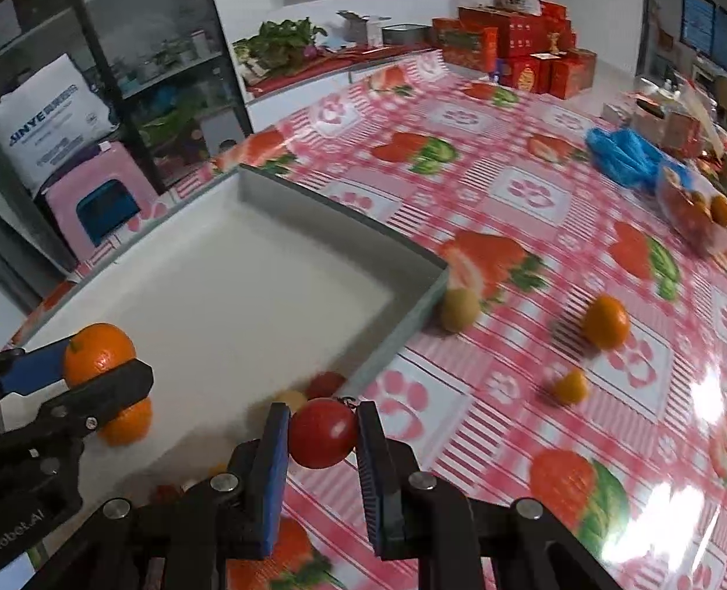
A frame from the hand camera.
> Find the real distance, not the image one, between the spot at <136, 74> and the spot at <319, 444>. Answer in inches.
Best guess: 57.2 inches.
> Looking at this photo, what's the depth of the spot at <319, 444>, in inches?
Estimated at 4.1 inches.
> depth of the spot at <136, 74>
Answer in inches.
It's roughly 37.0 inches from the lens.
